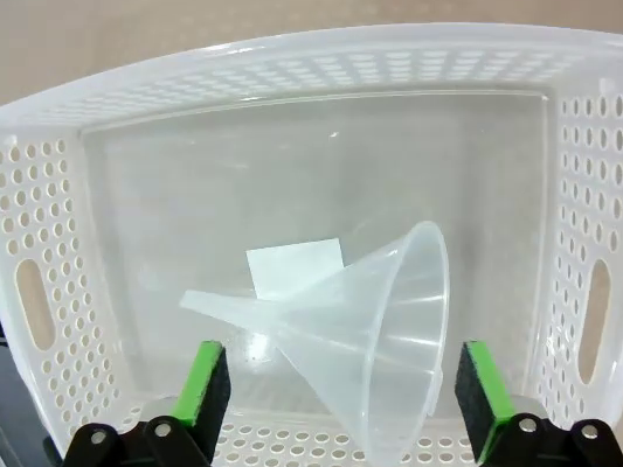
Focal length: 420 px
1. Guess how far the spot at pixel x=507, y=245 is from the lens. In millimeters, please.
The camera is 195 millimeters from the spot at pixel x=507, y=245.
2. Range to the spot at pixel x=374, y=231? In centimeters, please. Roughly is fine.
Maybe 21 centimeters.
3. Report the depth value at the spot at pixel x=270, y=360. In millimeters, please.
The depth is 240 millimeters.
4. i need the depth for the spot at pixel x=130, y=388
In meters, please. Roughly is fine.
Roughly 0.27 meters from the viewpoint.
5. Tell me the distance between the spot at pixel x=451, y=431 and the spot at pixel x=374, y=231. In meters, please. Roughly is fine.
Around 0.13 meters, point to point.
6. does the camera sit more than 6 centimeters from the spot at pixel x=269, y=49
Yes
